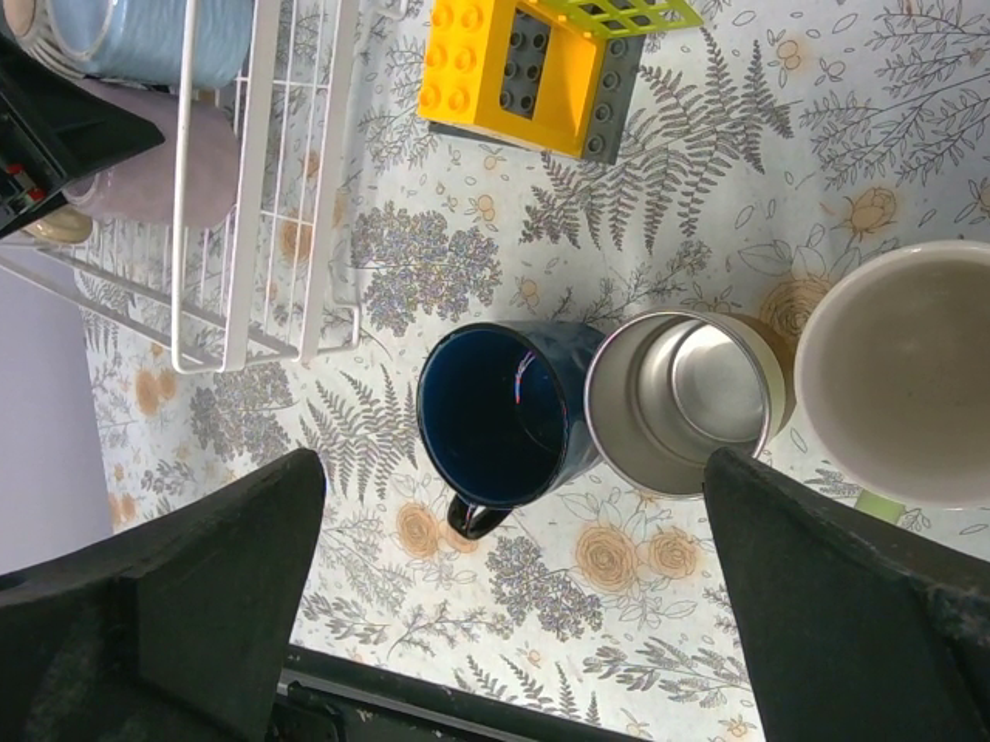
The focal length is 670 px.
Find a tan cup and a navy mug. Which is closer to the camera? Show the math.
Tan cup: at (955, 354), depth ≈ 27.2 cm
Navy mug: at (503, 425), depth ≈ 38.7 cm
Compare the depths: 27.2 < 38.7
Closer: tan cup
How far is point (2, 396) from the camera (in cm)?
70.0
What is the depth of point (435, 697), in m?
0.495
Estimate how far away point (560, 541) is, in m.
0.405
